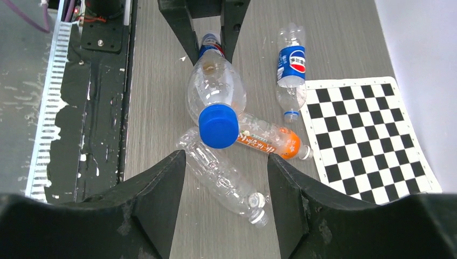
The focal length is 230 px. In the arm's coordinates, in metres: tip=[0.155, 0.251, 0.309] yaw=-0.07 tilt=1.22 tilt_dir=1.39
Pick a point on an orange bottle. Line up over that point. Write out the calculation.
Orange bottle: pixel (267, 137)
Where the gripper would land: (179, 189)
Error right in the picture ~ 0.148 m
Error up in the picture ~ 0.094 m
Picture right, in the arm's axes = (cos(yaw), sin(yaw)) = (cos(-0.07), sin(-0.07)) = (0.998, -0.070)
Picture up, in the arm's axes = (-sin(yaw), cos(yaw)) = (0.070, 0.998)
Move = error right * picture right + error up * picture up = 0.148 * (0.998, -0.070) + 0.094 * (0.070, 0.998) = (0.154, 0.083) m
Goal = tip + move = (0.155, 0.251) + (0.154, 0.083) = (0.309, 0.334) m
Distance to move = sqrt(0.154**2 + 0.083**2) = 0.175 m
Lined up to begin with (within 0.02 m)? 0.175 >= 0.02, so no
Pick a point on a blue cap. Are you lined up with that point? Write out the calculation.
Blue cap: pixel (217, 118)
Where the gripper would land: (179, 189)
Error right in the picture ~ -0.001 m
Error up in the picture ~ 0.031 m
Picture right, in the arm's axes = (cos(yaw), sin(yaw)) = (cos(-0.07), sin(-0.07)) = (0.998, -0.070)
Picture up, in the arm's axes = (-sin(yaw), cos(yaw)) = (0.070, 0.998)
Move = error right * picture right + error up * picture up = -0.001 * (0.998, -0.070) + 0.031 * (0.070, 0.998) = (0.001, 0.031) m
Goal = tip + move = (0.155, 0.251) + (0.001, 0.031) = (0.156, 0.282) m
Distance to move = sqrt(0.001**2 + 0.031**2) = 0.031 m
Lined up (within 0.02 m)? 0.031 >= 0.02, so no
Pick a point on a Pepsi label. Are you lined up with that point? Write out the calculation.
Pepsi label: pixel (291, 60)
Where the gripper would land: (179, 189)
Error right in the picture ~ 0.214 m
Error up in the picture ~ 0.272 m
Picture right, in the arm's axes = (cos(yaw), sin(yaw)) = (cos(-0.07), sin(-0.07)) = (0.998, -0.070)
Picture up, in the arm's axes = (-sin(yaw), cos(yaw)) = (0.070, 0.998)
Move = error right * picture right + error up * picture up = 0.214 * (0.998, -0.070) + 0.272 * (0.070, 0.998) = (0.233, 0.256) m
Goal = tip + move = (0.155, 0.251) + (0.233, 0.256) = (0.388, 0.507) m
Distance to move = sqrt(0.233**2 + 0.256**2) = 0.346 m
Lined up (within 0.02 m)? 0.346 >= 0.02, so no
